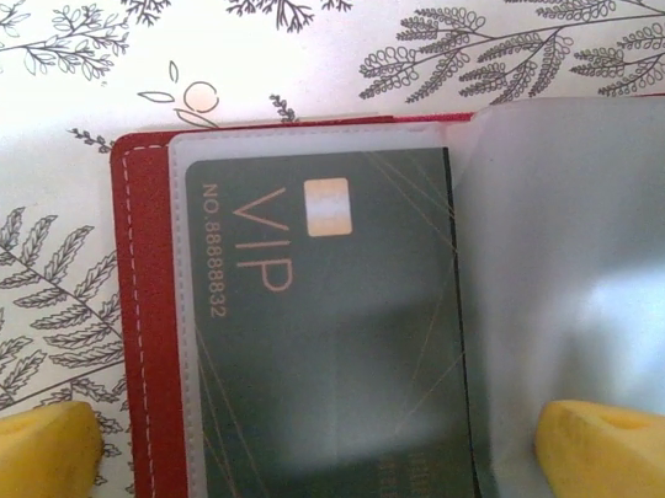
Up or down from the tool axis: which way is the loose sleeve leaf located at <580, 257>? Go up.
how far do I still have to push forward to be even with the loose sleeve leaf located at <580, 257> 1.4 centimetres or so.
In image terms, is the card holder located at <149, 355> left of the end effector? yep
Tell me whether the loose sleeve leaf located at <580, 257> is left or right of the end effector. The loose sleeve leaf located at <580, 257>? right.
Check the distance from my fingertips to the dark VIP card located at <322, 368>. Roughly 1.2 centimetres.
